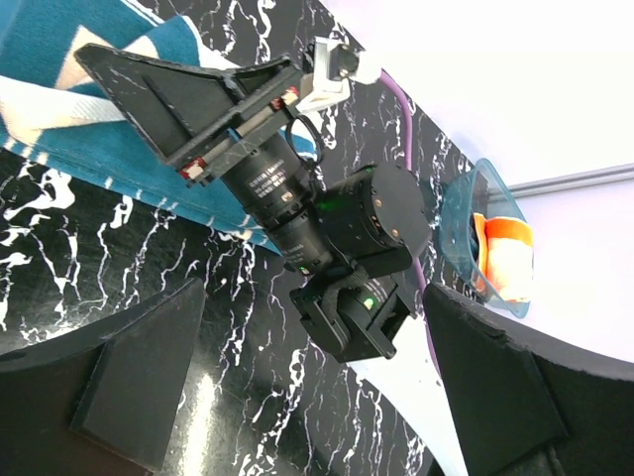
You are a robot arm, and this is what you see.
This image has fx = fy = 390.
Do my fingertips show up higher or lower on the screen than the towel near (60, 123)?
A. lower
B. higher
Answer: A.
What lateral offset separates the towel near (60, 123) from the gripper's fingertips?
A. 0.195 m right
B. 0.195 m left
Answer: B.
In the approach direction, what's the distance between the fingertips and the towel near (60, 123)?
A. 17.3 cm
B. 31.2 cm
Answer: A.
